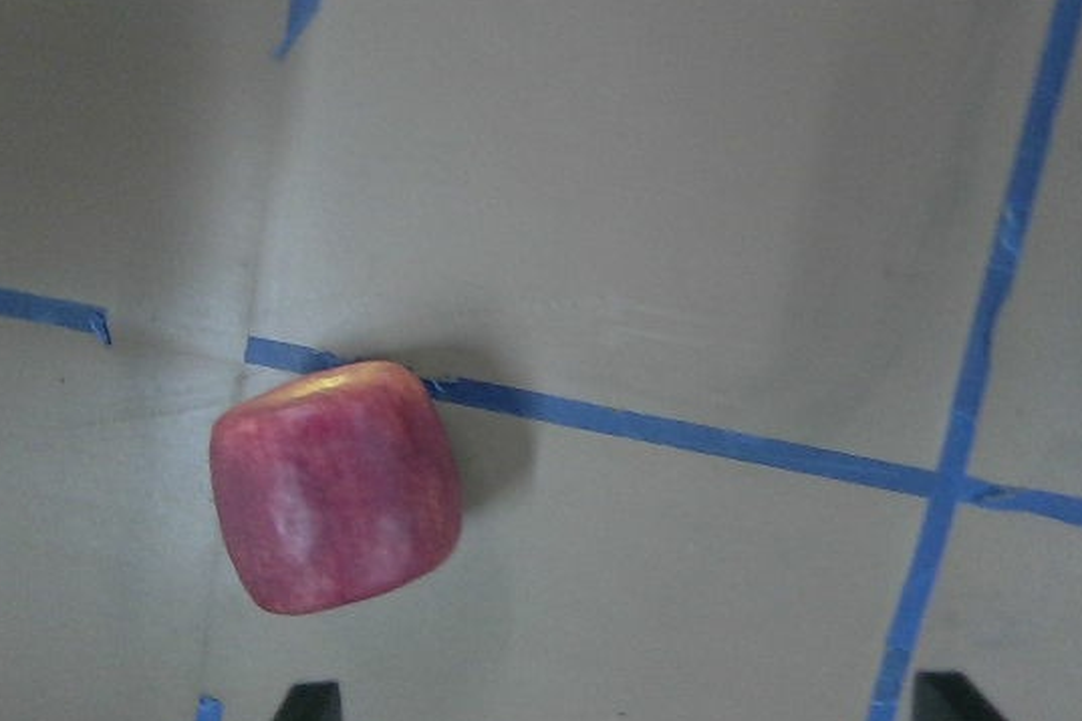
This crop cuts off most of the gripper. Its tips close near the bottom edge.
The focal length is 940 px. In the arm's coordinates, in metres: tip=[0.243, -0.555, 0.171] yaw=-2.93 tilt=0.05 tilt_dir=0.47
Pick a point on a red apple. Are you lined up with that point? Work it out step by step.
Red apple: at (335, 476)
Going straight down, the gripper lands at: (612, 463)
Offset right in the image ≈ -0.084 m
Offset up in the image ≈ 0.010 m
Image right, in the arm's axes = (cos(yaw), sin(yaw)) = (cos(-2.93), sin(-2.93)) = (-0.978, -0.210)
Image up, in the arm's axes = (-sin(yaw), cos(yaw)) = (0.210, -0.978)
Move = offset right × image right + offset up × image up = -0.084 × (-0.978, -0.210) + 0.010 × (0.210, -0.978) = (0.084, 0.008) m
Target = tip + move = (0.243, -0.555) + (0.084, 0.008) = (0.327, -0.547) m
Length of the move = √(0.084² + 0.008²) = 0.084 m
Lined up (within 0.02 m)? 0.084 ≥ 0.02, so no
